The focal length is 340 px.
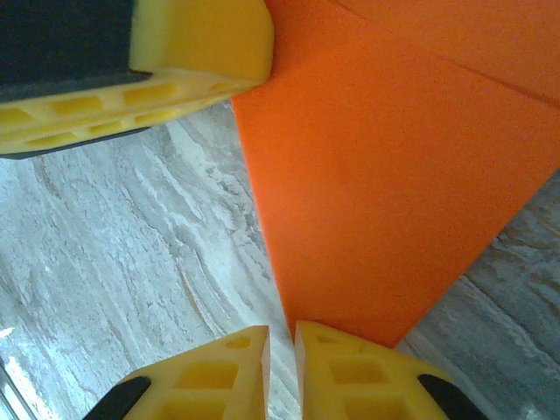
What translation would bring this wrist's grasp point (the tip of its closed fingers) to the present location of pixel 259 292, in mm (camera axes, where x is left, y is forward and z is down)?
(7, 6, -11)

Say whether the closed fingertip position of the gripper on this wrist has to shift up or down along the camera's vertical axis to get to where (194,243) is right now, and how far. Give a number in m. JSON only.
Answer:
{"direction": "up", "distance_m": 0.025}

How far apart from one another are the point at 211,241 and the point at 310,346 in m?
0.05

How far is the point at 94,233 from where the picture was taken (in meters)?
0.14

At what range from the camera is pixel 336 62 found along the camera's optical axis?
0.07 metres

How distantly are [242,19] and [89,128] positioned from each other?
43mm

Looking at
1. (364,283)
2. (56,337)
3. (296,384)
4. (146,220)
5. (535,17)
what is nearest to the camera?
(535,17)

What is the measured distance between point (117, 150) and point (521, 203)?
120mm

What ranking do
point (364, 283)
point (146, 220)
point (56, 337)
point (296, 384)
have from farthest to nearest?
point (56, 337) → point (146, 220) → point (296, 384) → point (364, 283)

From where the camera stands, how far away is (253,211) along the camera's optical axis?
0.310 ft

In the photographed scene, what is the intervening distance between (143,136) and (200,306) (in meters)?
0.06

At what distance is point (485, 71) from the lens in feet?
0.20

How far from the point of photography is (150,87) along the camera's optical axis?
0.06m

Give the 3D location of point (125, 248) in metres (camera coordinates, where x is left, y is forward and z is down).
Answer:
(0.060, 0.131, 0.014)

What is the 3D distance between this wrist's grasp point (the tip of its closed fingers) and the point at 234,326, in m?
0.02

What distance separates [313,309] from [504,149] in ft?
0.18

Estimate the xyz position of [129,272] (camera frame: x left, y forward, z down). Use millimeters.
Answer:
(59, 133, 24)

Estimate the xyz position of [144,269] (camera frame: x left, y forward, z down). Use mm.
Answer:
(51, 127, 22)

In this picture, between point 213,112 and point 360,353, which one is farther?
point 213,112

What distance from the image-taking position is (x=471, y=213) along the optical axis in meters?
0.07

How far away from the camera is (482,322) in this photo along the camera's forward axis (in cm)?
6.9

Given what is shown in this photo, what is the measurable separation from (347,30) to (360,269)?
5.2cm

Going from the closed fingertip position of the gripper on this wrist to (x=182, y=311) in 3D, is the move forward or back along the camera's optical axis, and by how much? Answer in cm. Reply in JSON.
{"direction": "forward", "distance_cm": 2.7}

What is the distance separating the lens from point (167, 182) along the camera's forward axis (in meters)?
0.11

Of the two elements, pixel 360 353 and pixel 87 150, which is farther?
pixel 87 150

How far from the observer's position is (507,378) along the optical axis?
69mm

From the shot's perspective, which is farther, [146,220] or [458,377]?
[146,220]
